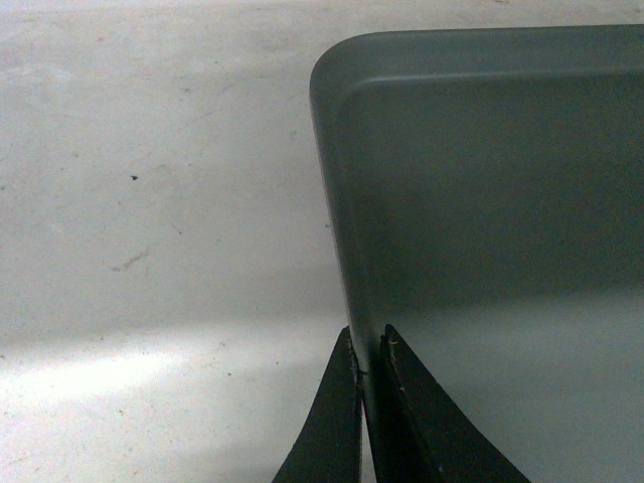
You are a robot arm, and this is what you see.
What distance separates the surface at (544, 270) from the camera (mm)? 121 mm.
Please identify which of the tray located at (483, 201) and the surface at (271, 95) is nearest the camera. That would be the tray located at (483, 201).
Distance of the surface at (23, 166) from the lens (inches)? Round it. Close to 7 in.
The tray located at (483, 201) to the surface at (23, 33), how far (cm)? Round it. 28 cm or so.
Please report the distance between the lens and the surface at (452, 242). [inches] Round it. It's 5 in away.
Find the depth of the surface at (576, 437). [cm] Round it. Depth: 10 cm.
